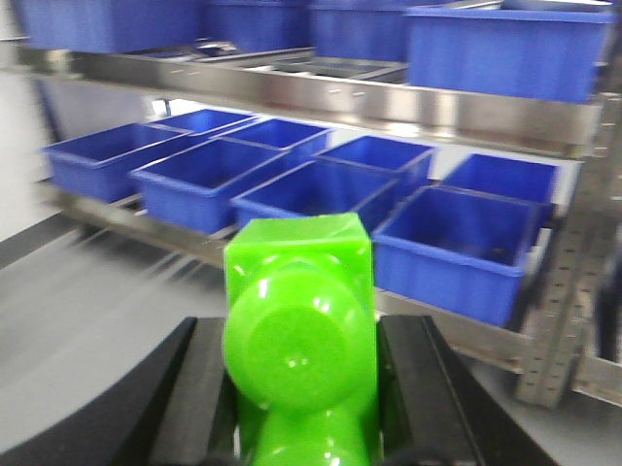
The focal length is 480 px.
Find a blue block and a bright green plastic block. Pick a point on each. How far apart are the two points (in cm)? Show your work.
Blue block: at (91, 164), depth ~ 167.9 cm
Bright green plastic block: at (301, 324), depth ~ 9.4 cm
Difference in the image plane ~ 74.7 cm
Depth difference = 167.9 - 9.4 = 158.5 cm
Distance = sqrt(difference in the image plane**2 + depth difference**2) = sqrt(74.7**2 + 158.5**2) = 175.2 cm
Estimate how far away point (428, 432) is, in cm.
7.8
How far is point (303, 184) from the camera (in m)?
1.735
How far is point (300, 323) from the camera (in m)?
0.094
